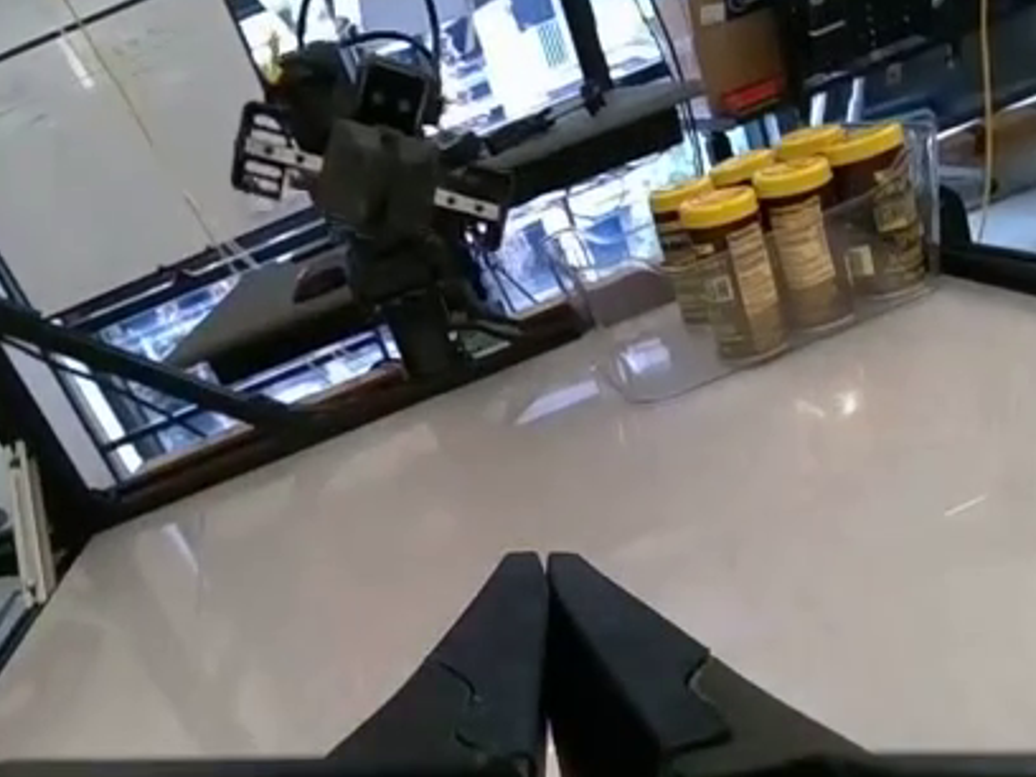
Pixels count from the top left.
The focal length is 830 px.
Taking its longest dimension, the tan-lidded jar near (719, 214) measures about 0.114 metres.
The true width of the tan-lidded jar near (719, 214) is 0.045 metres.
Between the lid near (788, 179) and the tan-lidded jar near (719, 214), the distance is 0.052 metres.
